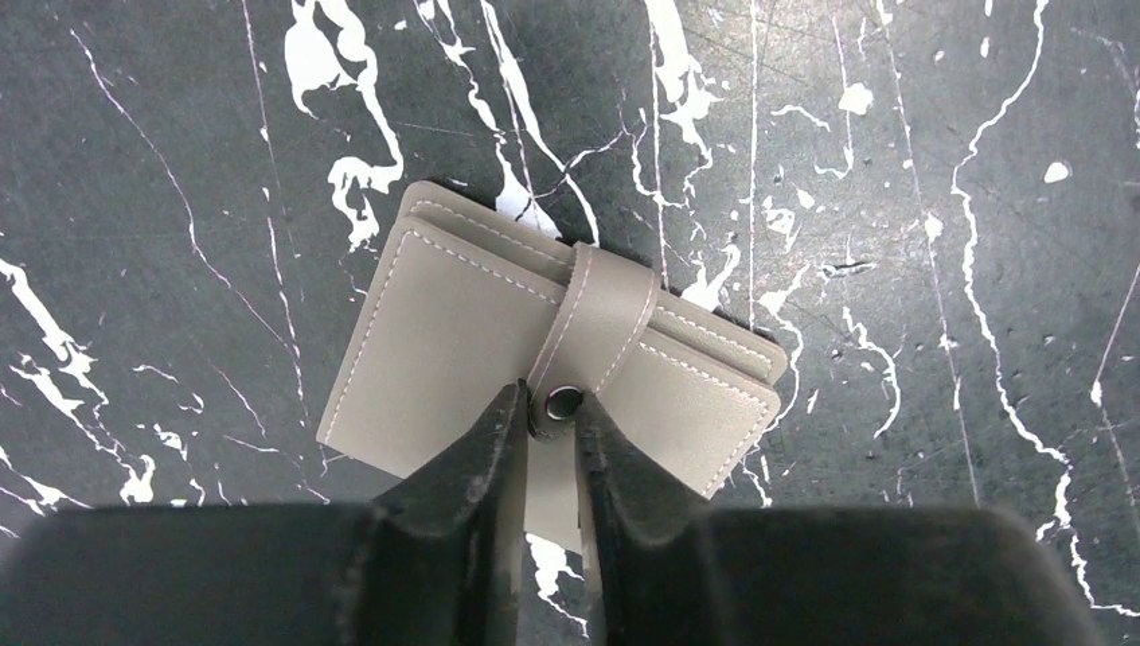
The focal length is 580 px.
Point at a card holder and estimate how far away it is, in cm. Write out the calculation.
Location: (500, 306)
Endpoints: (365, 305), (736, 463)
Apparent size = sqrt((736 - 365)^2 + (463 - 305)^2) = 403 px
Physical size: about 10.5 cm
Depth = focal length * physical size / apparent size = 580 * 10.5 / 403 = 15.1 cm
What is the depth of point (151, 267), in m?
0.159
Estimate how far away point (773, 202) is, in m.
0.138
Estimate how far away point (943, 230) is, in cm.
13.7
